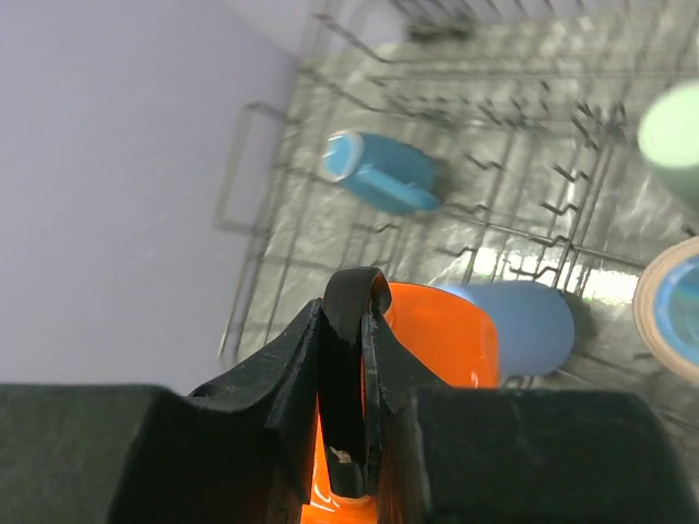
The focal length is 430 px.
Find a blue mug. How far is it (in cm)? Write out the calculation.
Location: (387, 174)
Edge pixels: (324, 152), (430, 190)
Size in pixels = sqrt((430 - 324)^2 + (190 - 152)^2) = 113 px
Real size: about 12.1 cm
Distance = focal length * real size / size in pixels = 430 * 12.1 / 113 = 46.0 cm
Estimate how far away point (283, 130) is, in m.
0.73
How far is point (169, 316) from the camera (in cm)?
64.6
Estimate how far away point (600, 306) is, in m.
0.40
